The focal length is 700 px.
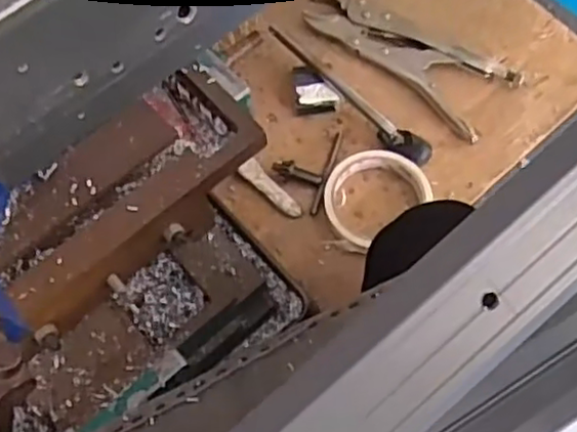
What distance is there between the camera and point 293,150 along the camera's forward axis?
64.2 centimetres

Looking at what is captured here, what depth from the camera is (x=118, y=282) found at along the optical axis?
1.564 ft

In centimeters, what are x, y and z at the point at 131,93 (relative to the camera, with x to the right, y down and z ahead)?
(-8.4, -6.6, 37.8)

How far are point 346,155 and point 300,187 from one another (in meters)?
0.054

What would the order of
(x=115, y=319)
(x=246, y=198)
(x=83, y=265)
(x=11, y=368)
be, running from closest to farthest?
(x=11, y=368), (x=83, y=265), (x=115, y=319), (x=246, y=198)

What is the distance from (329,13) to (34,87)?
40.5cm

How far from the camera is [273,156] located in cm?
63.7

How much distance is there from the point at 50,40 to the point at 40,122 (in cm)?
4.8

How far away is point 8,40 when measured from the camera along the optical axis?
0.299 m

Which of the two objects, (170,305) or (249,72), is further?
(249,72)

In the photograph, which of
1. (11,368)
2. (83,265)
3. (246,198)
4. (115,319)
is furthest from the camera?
(246,198)

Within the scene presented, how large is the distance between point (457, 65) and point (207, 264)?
1.004 feet

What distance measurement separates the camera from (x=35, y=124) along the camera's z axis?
346 millimetres

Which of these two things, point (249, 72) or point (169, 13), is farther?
point (249, 72)

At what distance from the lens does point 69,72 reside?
1.104ft

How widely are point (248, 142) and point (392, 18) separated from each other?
267 mm

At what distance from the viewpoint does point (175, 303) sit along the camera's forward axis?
0.516 meters

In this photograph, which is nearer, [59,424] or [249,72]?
[59,424]

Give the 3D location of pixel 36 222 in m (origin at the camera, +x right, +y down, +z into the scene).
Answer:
(-0.165, 0.004, 0.465)

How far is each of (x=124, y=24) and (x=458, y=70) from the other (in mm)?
384

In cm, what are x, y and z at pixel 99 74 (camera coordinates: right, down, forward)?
(-9.4, -7.1, 35.1)

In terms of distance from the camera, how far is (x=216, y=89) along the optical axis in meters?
0.498

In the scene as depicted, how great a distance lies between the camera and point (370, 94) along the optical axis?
65.9cm
